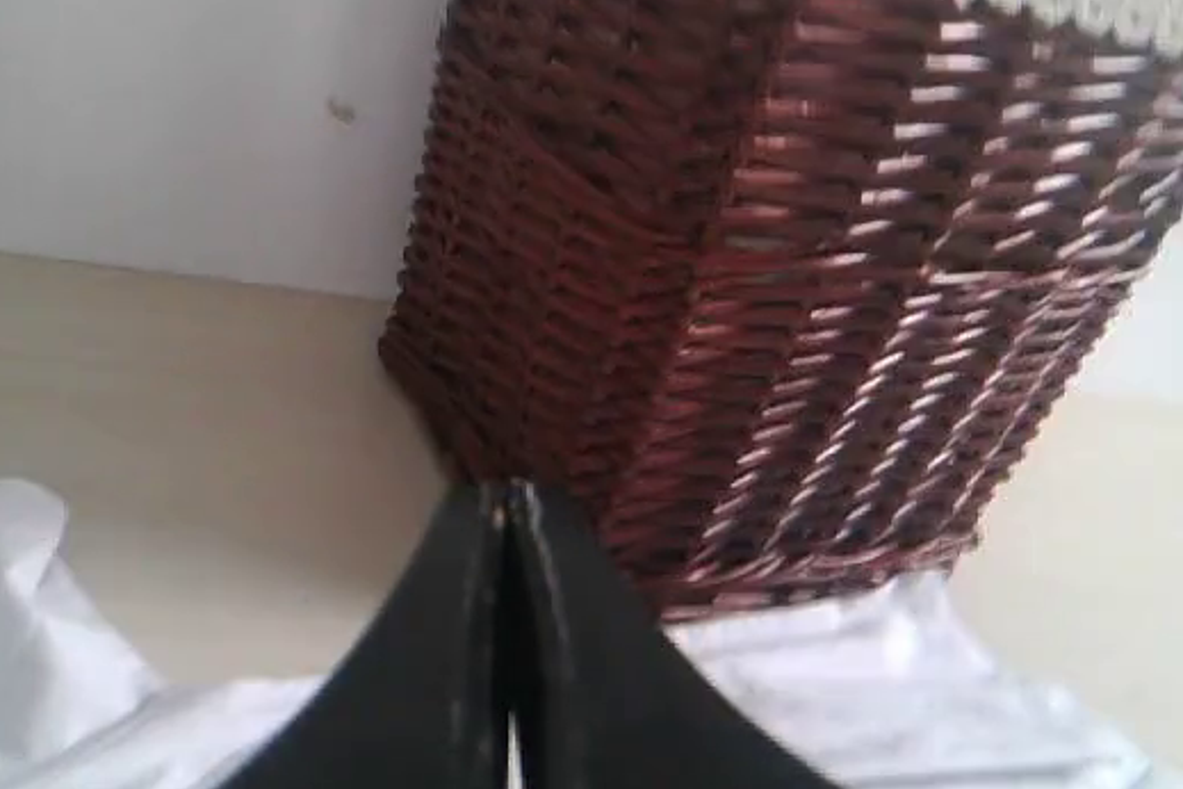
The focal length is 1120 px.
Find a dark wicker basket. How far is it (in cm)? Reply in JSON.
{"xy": [778, 233], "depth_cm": 39.6}
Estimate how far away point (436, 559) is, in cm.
9.7
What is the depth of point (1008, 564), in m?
0.635
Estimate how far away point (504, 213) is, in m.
0.497
